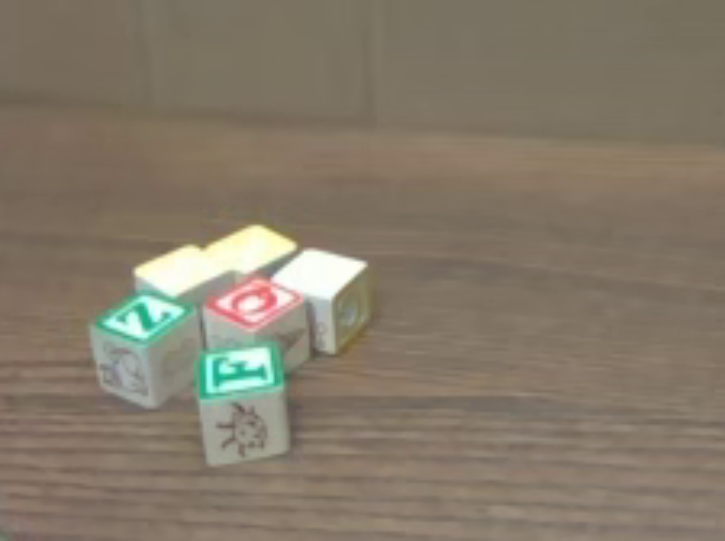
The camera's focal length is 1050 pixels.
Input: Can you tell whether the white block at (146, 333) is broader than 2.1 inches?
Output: No
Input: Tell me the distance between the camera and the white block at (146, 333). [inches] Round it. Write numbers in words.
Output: Sixteen inches
